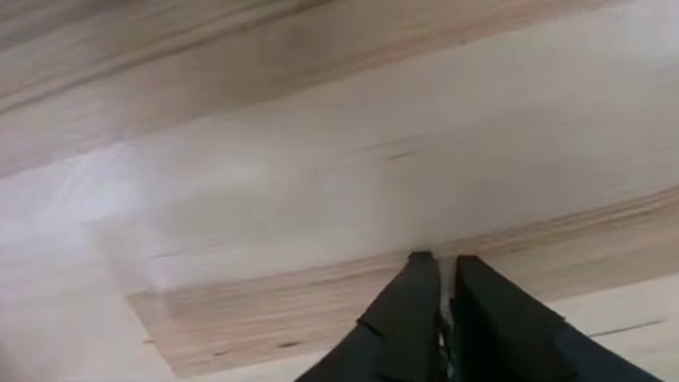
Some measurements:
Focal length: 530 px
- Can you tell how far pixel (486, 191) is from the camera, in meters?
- 0.09 m
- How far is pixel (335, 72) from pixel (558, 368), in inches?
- 2 in
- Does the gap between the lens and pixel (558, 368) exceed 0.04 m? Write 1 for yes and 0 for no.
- 1
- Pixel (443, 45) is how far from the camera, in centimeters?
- 8 cm
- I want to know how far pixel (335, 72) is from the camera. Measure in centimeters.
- 9 cm
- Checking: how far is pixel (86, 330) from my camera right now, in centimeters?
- 12 cm
